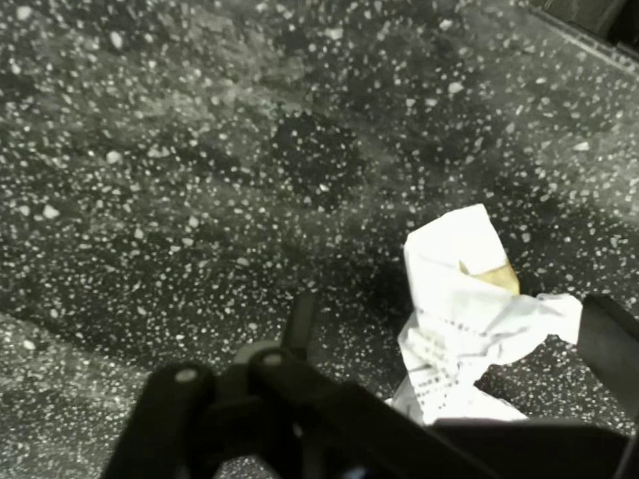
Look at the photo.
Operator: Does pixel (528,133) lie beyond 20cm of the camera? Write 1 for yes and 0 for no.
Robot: 0
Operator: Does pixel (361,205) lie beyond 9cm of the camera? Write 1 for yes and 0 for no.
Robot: 1
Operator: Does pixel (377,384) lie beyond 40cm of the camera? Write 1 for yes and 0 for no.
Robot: 0
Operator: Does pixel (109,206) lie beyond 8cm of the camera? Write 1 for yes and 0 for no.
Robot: 1
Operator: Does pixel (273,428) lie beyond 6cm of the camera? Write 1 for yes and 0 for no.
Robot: 1
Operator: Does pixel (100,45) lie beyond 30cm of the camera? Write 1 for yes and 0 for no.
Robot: 0
